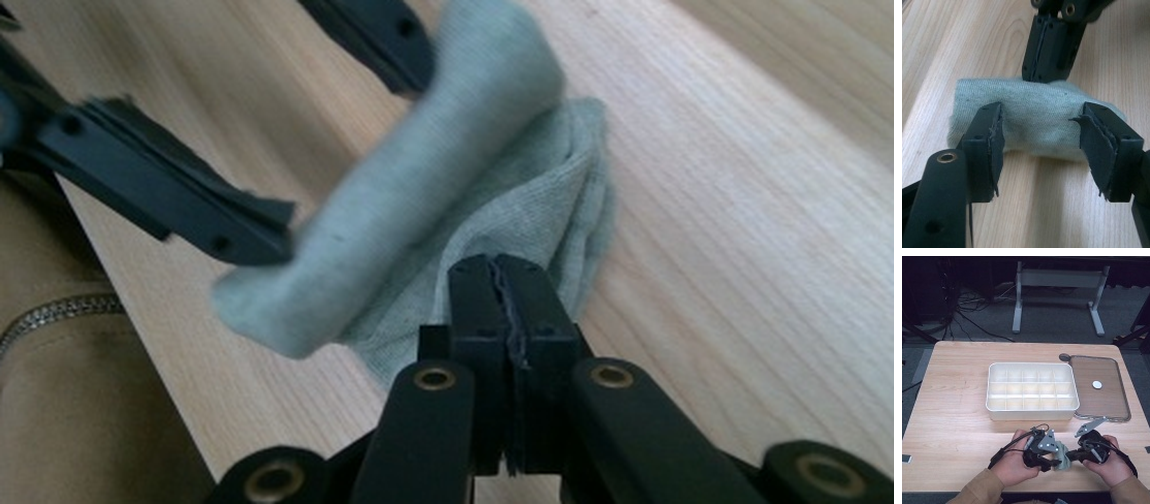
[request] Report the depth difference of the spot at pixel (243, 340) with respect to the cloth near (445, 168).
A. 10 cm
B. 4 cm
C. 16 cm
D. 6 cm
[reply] B. 4 cm
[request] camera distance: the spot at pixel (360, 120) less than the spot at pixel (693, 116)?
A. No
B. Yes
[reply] A. No
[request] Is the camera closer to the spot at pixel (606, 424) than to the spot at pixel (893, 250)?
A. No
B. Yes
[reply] B. Yes
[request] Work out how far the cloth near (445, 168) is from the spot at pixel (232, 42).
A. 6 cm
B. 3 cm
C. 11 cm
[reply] C. 11 cm
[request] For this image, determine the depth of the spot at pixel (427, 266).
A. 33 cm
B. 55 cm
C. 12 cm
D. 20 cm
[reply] C. 12 cm
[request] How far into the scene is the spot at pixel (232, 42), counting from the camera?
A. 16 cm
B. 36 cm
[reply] A. 16 cm
